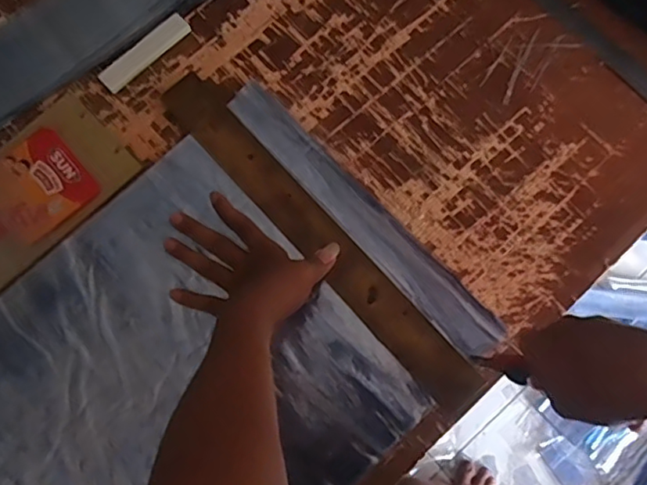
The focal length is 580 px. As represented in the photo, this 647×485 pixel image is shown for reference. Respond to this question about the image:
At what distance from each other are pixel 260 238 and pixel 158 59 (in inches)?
9.71

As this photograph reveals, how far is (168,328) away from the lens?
0.565 metres

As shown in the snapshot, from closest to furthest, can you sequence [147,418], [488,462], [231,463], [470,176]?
[231,463] < [147,418] < [470,176] < [488,462]

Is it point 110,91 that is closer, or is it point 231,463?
point 231,463

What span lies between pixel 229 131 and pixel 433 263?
0.253 metres

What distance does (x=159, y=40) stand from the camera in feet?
2.131

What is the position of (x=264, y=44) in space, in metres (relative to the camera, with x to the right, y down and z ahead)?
(-0.066, -0.225, 0.653)

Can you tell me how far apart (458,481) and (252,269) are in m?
1.040

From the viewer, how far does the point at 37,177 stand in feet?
1.987

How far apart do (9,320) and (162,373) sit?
6.34 inches

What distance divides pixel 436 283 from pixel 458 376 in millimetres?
91

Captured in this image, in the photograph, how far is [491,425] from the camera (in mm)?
1397

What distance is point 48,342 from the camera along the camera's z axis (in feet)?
1.848

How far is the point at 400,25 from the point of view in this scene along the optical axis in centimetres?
65.4

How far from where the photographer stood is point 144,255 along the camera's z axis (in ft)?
1.912

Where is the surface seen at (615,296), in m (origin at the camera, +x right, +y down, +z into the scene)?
(0.730, 0.134, 1.442)

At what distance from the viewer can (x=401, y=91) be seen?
633 mm

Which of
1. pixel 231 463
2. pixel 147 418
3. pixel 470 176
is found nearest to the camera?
pixel 231 463

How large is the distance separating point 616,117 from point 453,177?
193 millimetres

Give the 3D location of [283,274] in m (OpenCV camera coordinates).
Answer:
(-0.035, 0.028, 0.508)

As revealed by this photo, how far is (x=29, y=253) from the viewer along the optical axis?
23.01 inches

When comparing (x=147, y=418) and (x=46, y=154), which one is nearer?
(x=147, y=418)

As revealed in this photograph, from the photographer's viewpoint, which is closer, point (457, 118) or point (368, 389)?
point (368, 389)
